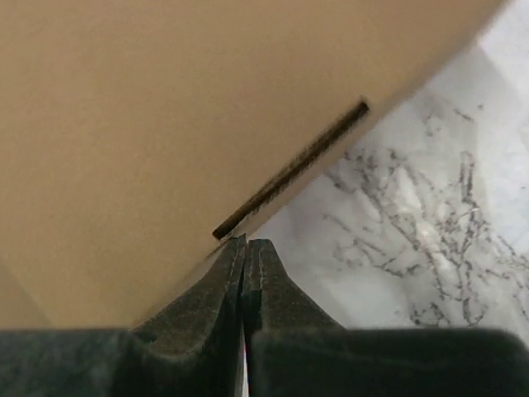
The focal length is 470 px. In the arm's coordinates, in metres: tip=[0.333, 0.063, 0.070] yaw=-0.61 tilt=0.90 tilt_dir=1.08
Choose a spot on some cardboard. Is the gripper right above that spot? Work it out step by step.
Cardboard: at (123, 76)
Spot straight below the gripper: (270, 232)
Offset right in the image ≈ -0.041 m
Offset up in the image ≈ 0.055 m
Image right, in the arm's axes = (cos(yaw), sin(yaw)) = (cos(-0.61), sin(-0.61)) = (0.820, -0.573)
Image up, in the arm's axes = (-sin(yaw), cos(yaw)) = (0.573, 0.820)
Move = offset right · image right + offset up · image up = -0.041 · (0.820, -0.573) + 0.055 · (0.573, 0.820) = (-0.002, 0.069) m
New position = tip + move = (0.333, 0.063) + (-0.002, 0.069) = (0.331, 0.132) m
Length of the move = √((-0.002)² + 0.069²) = 0.069 m
Lined up (within 0.02 m)? 0.069 ≥ 0.02, so no
